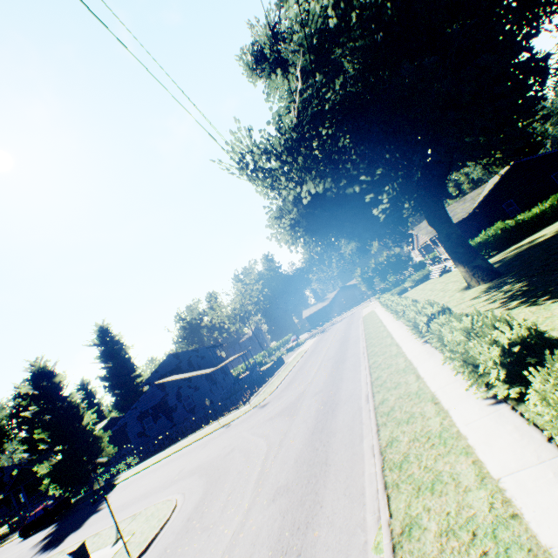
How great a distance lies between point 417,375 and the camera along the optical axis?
1023 cm

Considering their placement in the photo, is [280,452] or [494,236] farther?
[494,236]

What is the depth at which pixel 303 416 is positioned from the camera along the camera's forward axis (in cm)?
1344

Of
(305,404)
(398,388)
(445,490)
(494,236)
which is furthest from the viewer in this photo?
(494,236)

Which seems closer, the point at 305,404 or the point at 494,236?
the point at 305,404

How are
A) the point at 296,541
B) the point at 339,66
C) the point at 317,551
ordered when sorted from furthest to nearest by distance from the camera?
the point at 339,66
the point at 296,541
the point at 317,551

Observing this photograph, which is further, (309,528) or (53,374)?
(53,374)

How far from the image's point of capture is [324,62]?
456 inches

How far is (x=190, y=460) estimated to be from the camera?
17.8 metres

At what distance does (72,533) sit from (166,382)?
17.0 metres

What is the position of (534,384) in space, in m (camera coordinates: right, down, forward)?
(4.78, 1.99, 5.23)

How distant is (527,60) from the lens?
12445mm

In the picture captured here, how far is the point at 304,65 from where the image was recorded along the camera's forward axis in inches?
470

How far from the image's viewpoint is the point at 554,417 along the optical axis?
4055 mm

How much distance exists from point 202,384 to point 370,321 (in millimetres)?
21365

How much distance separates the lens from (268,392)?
80.6 feet

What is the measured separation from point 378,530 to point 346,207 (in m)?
15.8

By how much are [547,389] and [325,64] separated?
532 inches

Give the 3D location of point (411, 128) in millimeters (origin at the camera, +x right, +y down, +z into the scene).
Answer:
(5611, -6347, 11773)

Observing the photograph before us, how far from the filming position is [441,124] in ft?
36.5

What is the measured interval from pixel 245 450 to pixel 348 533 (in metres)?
9.27

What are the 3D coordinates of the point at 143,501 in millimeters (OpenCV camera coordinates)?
(-7380, 12126, 15188)

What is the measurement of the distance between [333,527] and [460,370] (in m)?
5.33
